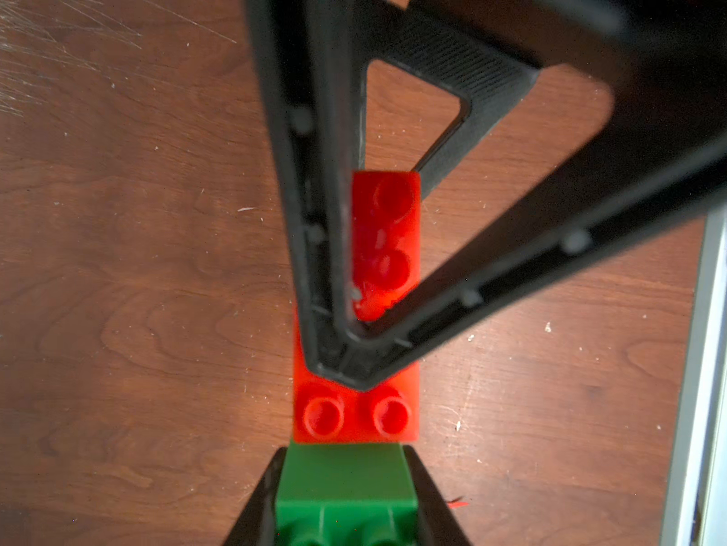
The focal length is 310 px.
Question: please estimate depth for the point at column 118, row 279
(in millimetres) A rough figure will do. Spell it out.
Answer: one hundred ninety-seven millimetres

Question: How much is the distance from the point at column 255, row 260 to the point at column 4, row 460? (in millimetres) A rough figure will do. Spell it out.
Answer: two hundred eight millimetres

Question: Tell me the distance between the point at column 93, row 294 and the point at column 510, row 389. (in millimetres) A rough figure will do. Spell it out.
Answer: two hundred ninety-five millimetres

